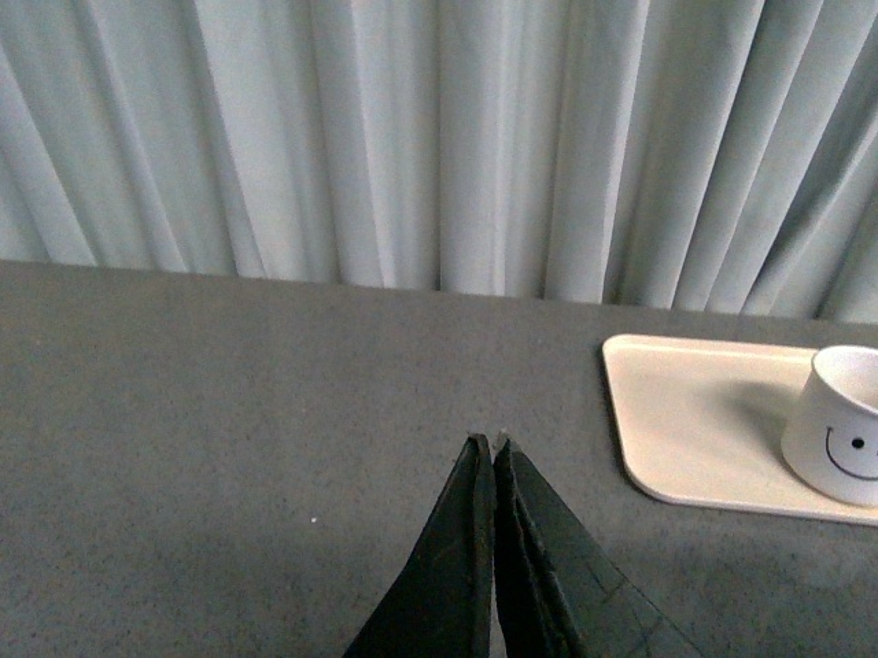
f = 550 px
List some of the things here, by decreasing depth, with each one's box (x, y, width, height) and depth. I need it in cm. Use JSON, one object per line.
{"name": "gray curtain", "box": [0, 0, 878, 322], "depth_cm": 55.5}
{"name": "beige tray", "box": [602, 334, 276, 191], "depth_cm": 48.4}
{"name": "white smiley mug", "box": [782, 345, 96, 161], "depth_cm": 38.5}

